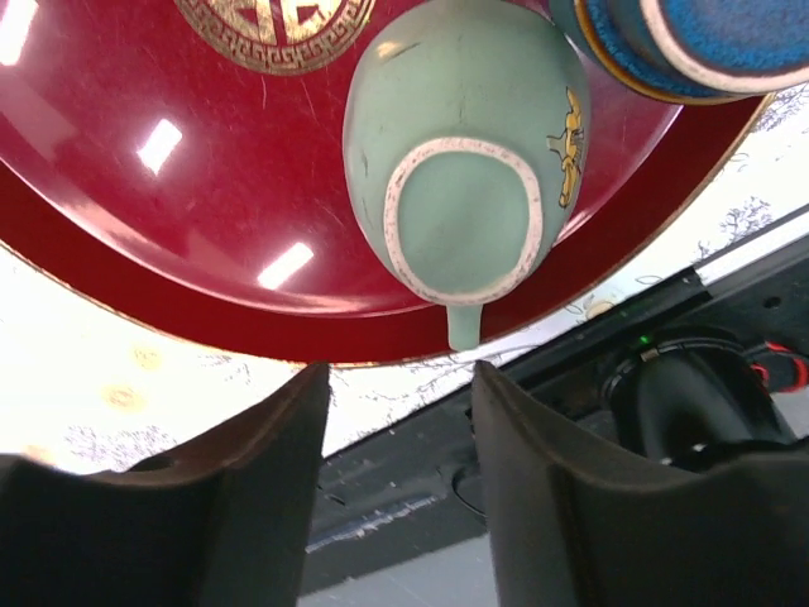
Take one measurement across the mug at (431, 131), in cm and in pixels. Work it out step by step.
Physical span ≈ 7.5 cm
Endpoints: (355, 73), (559, 230)
Apparent span = sqrt((559 - 355)^2 + (230 - 73)^2) = 257 px
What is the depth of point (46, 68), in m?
0.175
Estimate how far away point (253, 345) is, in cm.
22.1
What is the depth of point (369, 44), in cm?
15.6
